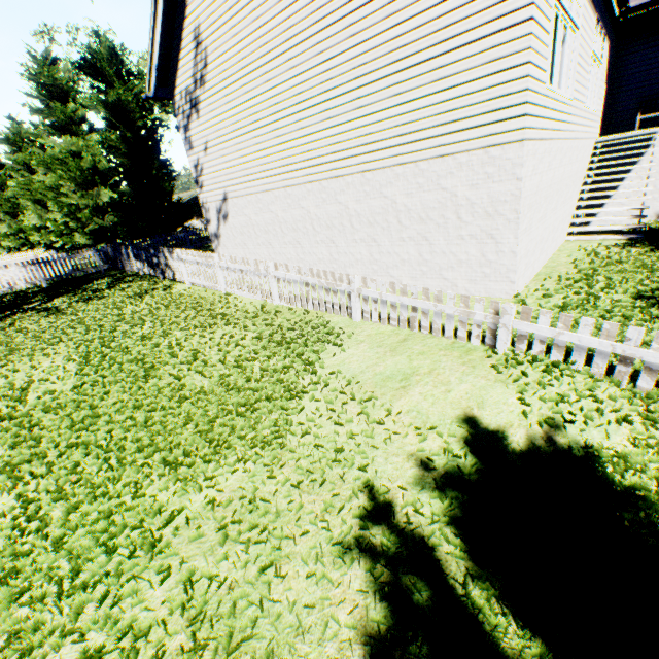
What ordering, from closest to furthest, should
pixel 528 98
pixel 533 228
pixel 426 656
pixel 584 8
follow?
1. pixel 426 656
2. pixel 528 98
3. pixel 533 228
4. pixel 584 8

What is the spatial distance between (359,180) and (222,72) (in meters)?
5.10

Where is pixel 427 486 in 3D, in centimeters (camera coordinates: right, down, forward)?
(89, 142, 297)

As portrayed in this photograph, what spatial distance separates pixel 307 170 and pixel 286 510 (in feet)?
25.0

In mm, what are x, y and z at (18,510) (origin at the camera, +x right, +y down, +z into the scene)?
(-3013, 1748, 3188)

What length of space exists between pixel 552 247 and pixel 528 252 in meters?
2.68

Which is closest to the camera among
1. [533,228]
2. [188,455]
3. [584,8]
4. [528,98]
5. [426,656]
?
[426,656]

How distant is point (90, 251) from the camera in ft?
58.6

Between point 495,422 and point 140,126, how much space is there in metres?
24.1

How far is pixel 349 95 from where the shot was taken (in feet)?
22.0

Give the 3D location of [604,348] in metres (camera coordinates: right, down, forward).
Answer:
(3.00, 0.21, 3.59)

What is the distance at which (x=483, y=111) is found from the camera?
538 cm

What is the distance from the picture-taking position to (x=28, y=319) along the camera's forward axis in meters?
10.6

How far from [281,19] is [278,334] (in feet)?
22.2

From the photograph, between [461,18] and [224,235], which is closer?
[461,18]

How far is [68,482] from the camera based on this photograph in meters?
3.42

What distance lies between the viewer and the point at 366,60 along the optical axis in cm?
625

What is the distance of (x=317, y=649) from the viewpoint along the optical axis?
2.01m

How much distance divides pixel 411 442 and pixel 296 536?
1471mm

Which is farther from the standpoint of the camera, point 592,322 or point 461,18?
point 461,18

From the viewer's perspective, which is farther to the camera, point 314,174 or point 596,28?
point 596,28

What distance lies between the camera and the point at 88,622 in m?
2.19

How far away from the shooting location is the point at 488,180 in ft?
18.7
